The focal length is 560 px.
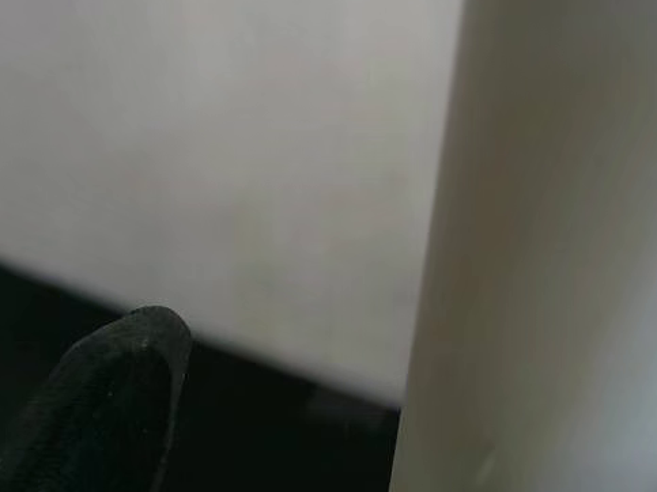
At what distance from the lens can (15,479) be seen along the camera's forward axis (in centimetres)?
5.8

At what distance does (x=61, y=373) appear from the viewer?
2.85 inches

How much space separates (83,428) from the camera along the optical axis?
6.5 centimetres

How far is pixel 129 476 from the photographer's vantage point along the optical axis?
7.2 cm

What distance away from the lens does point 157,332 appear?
0.282ft

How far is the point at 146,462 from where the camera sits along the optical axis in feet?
0.251

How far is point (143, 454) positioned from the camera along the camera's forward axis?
0.248 feet

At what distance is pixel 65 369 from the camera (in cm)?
7.3

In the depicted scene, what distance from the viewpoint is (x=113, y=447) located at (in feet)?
0.224
